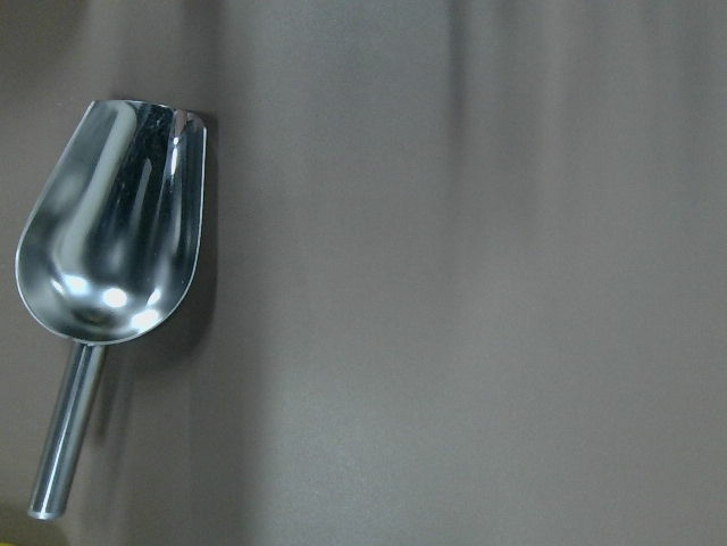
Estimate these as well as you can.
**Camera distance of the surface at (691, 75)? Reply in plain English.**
Maybe 32.8 centimetres.

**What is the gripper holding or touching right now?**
No gripper is clearly visible, and nothing appears to be held or touched.

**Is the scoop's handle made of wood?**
No, it's metal.

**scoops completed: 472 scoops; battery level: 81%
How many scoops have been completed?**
472 scoops have been completed.

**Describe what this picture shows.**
A shiny metal scoop with a cylindrical handle lies on the left side of a plain grey surface, with a bit of something yellow at the bottom-left corner.

